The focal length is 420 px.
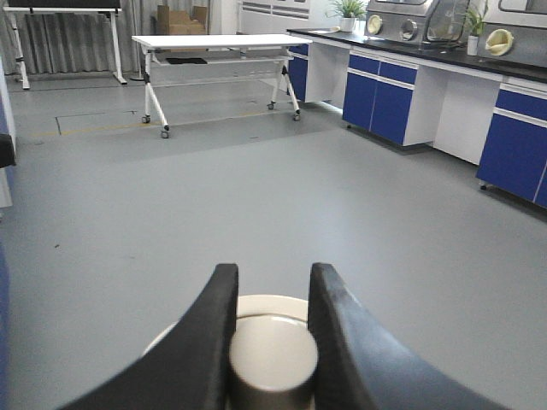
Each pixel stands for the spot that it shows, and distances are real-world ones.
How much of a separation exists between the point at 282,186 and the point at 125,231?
38.45 inches

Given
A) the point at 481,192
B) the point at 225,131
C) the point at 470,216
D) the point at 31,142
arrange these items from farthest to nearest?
the point at 225,131 > the point at 31,142 > the point at 481,192 > the point at 470,216

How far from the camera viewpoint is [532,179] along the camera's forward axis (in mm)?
2370

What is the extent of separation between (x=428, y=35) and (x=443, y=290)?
6.767 feet

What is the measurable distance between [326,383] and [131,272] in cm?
180.6

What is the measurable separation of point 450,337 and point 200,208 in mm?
1363

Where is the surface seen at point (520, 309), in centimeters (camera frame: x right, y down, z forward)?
(99.1, 47.7, 168.9)

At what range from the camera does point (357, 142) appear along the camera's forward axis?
11.312 ft

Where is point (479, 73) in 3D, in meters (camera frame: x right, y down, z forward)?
(1.234, -0.695, 2.520)

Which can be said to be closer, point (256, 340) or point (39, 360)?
point (256, 340)

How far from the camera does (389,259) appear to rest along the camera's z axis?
196.1 cm

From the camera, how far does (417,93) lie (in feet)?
9.892

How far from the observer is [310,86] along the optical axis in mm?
4170

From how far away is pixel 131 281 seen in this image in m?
1.720

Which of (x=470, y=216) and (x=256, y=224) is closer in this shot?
(x=256, y=224)

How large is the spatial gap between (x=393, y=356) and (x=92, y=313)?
167.2cm

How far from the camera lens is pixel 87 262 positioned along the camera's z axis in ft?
5.996

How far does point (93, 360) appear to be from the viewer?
1.357m

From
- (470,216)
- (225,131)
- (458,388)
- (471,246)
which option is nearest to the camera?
(458,388)

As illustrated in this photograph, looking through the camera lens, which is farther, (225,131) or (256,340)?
(225,131)

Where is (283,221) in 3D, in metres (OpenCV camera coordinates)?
(0.060, 0.167, 2.222)

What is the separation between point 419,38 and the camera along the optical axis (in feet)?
10.085

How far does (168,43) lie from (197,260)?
6.583 ft
